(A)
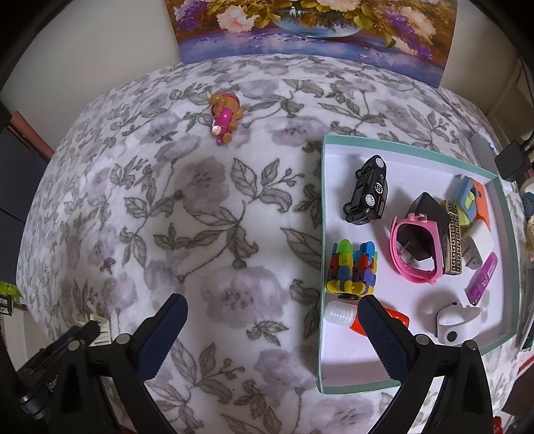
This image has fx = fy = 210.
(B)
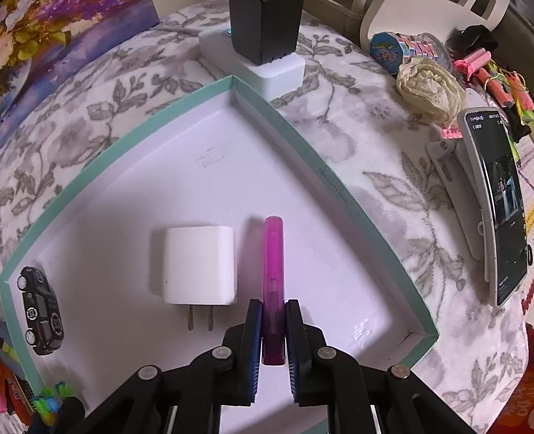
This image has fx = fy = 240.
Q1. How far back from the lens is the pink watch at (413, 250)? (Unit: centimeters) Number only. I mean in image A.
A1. 15.6

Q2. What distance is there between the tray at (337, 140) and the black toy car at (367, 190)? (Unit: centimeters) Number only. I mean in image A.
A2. 6.5

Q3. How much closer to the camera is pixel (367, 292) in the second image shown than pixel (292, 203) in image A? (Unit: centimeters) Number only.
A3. 5.5

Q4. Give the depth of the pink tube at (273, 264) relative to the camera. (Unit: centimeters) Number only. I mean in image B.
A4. 12.8

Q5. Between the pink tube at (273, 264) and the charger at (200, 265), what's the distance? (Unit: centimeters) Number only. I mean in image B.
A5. 3.9

